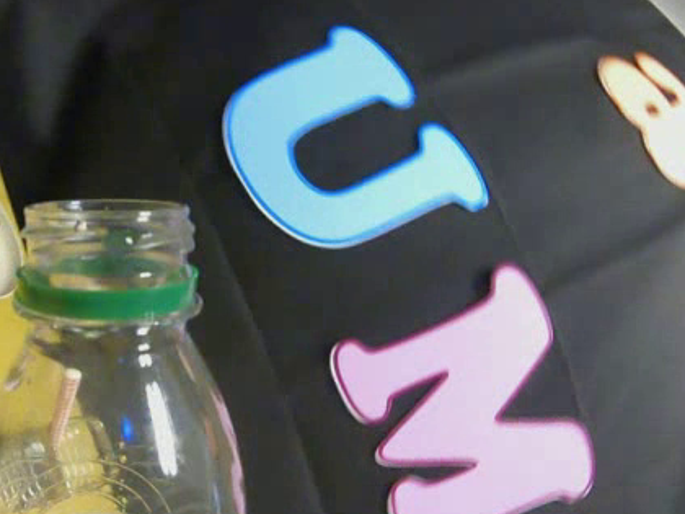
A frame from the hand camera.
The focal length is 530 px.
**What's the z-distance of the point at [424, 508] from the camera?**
The distance from the camera to the point at [424, 508] is 590 millimetres.

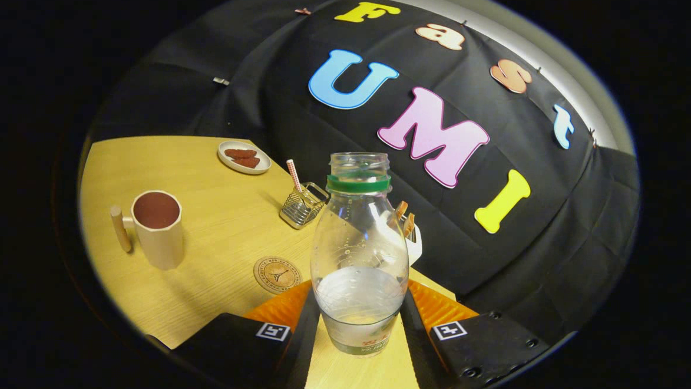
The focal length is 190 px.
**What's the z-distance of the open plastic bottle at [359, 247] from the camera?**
The distance from the camera to the open plastic bottle at [359, 247] is 90 millimetres.

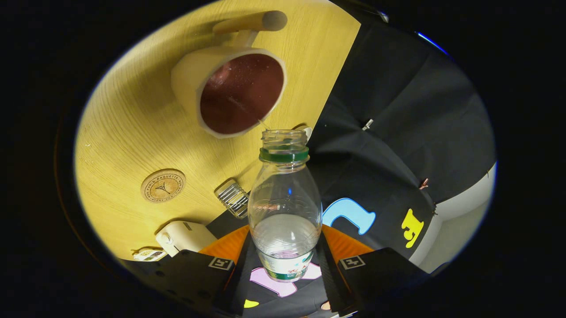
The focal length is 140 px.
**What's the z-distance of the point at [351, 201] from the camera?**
The distance from the camera to the point at [351, 201] is 682 millimetres.

